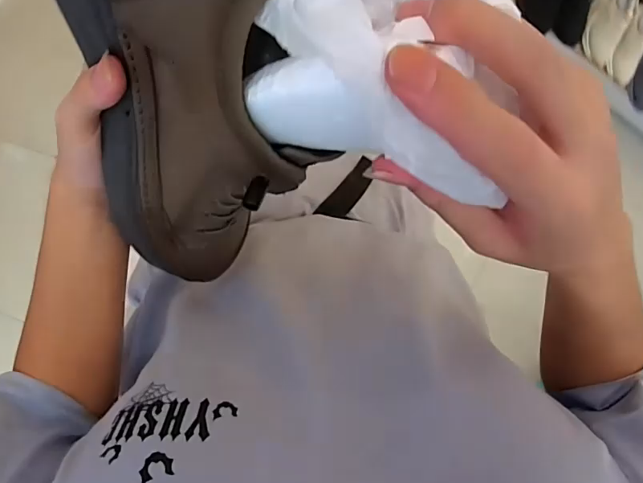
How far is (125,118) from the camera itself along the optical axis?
221 mm

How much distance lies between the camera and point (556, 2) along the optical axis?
3.256 ft

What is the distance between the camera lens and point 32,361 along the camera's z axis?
0.301m

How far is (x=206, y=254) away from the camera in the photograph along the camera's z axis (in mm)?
296

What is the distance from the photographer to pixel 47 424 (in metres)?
0.278

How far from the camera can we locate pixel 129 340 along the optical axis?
1.308ft

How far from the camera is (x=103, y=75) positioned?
0.185 m

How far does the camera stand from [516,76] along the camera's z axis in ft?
0.451

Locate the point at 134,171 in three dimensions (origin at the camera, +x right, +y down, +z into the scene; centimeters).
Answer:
(-9.6, -3.7, 24.1)

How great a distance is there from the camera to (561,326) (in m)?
0.288
